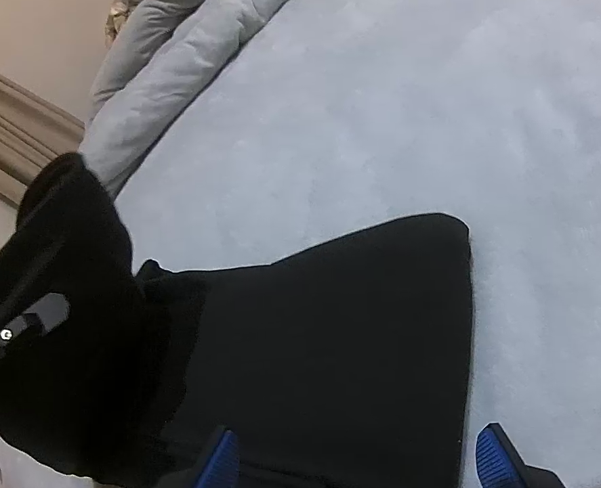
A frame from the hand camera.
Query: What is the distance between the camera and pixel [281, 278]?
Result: approx. 28.8 centimeters
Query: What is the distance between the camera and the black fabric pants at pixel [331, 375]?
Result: approx. 22.1 centimeters
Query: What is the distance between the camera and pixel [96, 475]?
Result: approx. 31.0 centimeters
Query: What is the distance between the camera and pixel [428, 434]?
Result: approx. 17.1 centimeters
